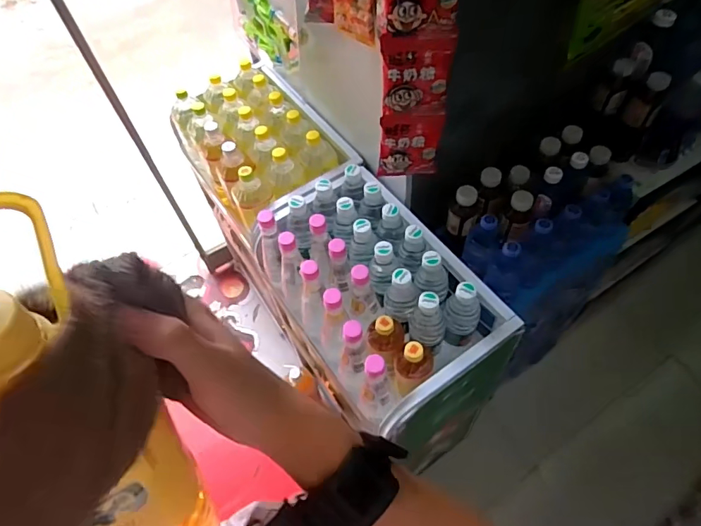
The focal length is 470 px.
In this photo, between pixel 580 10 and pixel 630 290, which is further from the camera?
pixel 630 290

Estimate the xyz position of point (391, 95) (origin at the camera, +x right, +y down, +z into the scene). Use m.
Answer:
(0.061, -0.253, 0.714)

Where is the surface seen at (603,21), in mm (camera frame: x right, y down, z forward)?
(460, -440, 860)

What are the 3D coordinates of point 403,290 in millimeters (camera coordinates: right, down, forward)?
(94, 50, 849)

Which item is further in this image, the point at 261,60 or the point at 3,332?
the point at 261,60

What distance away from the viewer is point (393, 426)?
0.767m

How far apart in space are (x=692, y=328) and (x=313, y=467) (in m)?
1.668

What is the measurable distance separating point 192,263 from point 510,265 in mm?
1313

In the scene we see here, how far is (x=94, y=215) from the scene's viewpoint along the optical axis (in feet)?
6.501

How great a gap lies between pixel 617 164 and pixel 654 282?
0.668 m

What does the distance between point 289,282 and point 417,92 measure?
0.435 meters

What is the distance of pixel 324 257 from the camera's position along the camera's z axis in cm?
90.9

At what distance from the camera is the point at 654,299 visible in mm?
1594

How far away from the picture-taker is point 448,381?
0.764 meters

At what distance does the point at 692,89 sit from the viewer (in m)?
1.011

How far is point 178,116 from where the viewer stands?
115.0 centimetres

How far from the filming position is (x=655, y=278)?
1569mm

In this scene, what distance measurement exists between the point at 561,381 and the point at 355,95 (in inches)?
47.56

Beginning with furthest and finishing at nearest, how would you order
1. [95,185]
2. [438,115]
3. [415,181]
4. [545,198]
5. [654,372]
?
[95,185] → [654,372] → [415,181] → [545,198] → [438,115]

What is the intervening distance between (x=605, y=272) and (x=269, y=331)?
1.075 m

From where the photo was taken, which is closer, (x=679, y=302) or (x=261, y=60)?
(x=261, y=60)

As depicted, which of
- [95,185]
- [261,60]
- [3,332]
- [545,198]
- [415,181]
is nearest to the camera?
[3,332]

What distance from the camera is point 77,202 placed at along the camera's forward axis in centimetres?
206.1
